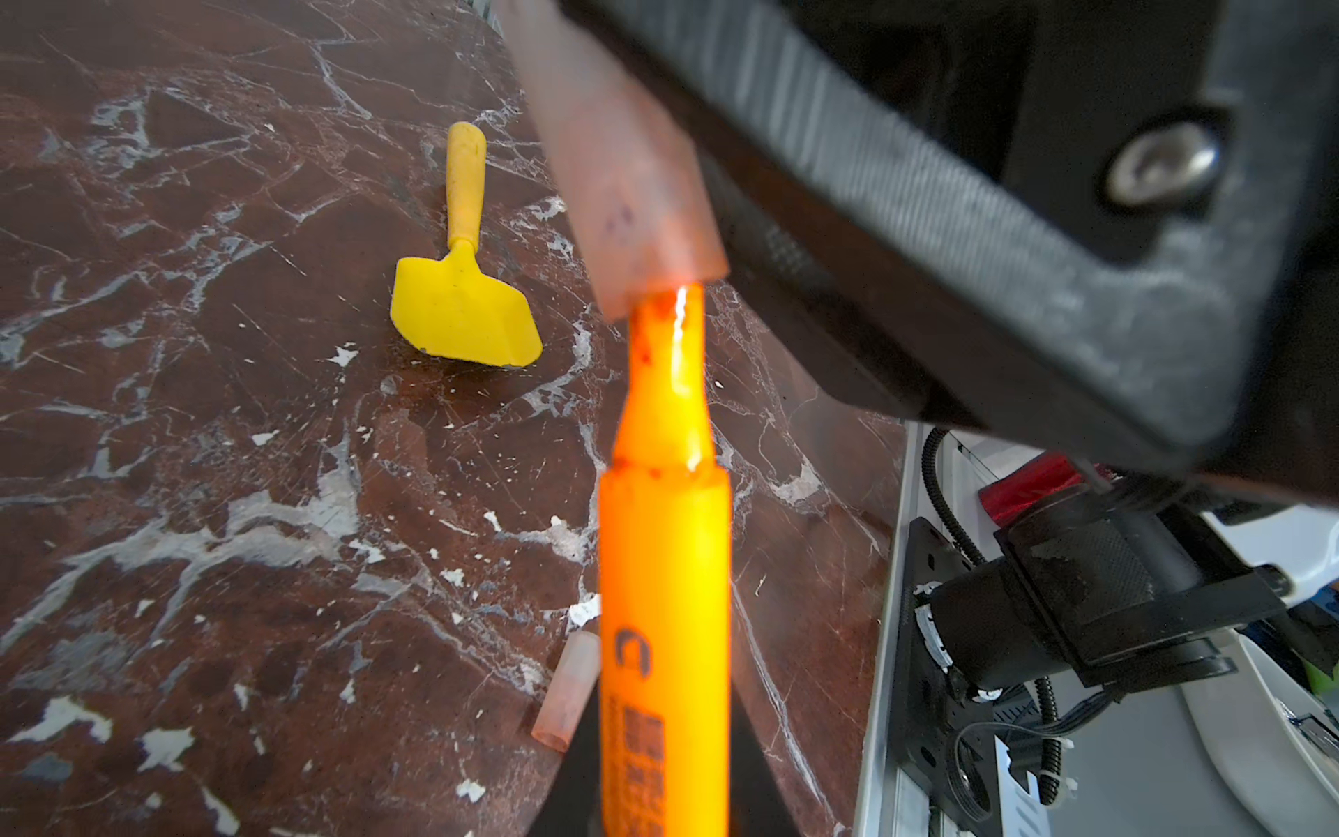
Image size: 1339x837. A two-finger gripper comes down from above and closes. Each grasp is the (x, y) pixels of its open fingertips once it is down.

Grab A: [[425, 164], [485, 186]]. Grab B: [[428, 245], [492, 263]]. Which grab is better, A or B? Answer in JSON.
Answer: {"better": "B", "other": "off_balance"}

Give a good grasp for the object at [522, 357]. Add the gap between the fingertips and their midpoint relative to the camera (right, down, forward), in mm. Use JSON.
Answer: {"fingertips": [[426, 244], [493, 262]], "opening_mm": 39, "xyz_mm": [-128, -94, 291]}

